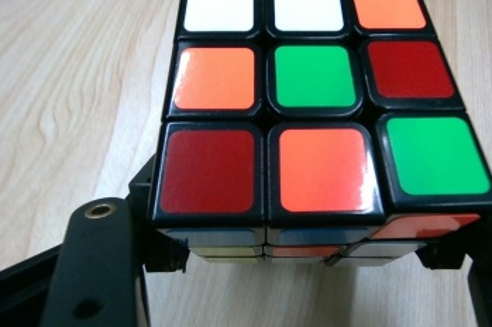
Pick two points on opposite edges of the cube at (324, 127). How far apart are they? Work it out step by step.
Real size ~ 6.3 cm
Opposite edges: (162, 127), (472, 127)
Size in the image = 472 - 162 = 310 px
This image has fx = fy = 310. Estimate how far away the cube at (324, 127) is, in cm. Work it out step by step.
Depth = focal length * real size / size in the image = 310 * 6.3 / 310 = 6.3 cm
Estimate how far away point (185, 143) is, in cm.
6.1
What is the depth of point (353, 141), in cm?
6.1
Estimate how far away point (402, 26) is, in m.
0.07
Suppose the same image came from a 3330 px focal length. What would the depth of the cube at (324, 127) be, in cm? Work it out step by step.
Depth = focal length * real size / size in the image = 3330 * 6.3 / 310 = 67.7 cm
